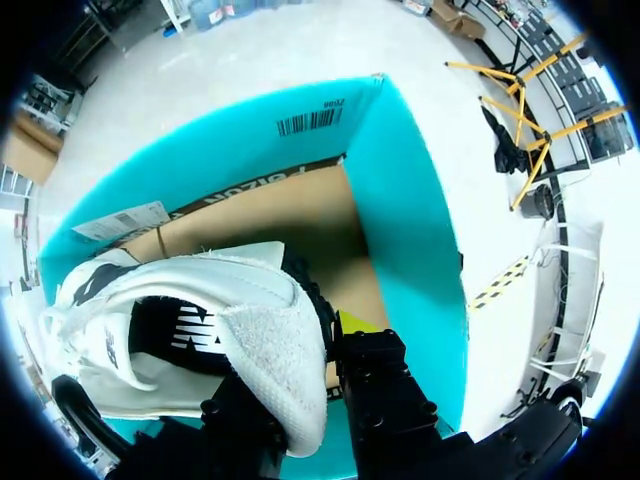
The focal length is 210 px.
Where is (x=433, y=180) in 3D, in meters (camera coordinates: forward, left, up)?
(0.092, -0.055, 0.027)

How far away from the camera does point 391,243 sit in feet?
0.551

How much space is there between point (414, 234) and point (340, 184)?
5.11 inches

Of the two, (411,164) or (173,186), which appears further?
(173,186)

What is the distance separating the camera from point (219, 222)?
22.8 centimetres

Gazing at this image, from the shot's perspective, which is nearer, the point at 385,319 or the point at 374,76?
the point at 374,76

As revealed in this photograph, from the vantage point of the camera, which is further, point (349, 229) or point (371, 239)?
point (349, 229)

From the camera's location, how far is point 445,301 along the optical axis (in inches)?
4.24

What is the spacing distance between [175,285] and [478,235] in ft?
1.159

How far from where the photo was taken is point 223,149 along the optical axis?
120 mm

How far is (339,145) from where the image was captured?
17.5 centimetres

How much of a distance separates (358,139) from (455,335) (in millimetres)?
162

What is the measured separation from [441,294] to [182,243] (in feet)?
0.898

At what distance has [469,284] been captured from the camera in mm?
257

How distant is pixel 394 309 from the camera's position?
7.99 inches

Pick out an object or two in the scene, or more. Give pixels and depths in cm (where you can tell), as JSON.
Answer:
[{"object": "shoebox", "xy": [400, 169], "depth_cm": 11.7}, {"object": "shoe", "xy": [189, 310]}]

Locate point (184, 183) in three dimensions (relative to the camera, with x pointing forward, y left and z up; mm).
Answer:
(141, 110, 42)

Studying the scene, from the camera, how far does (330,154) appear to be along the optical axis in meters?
0.192
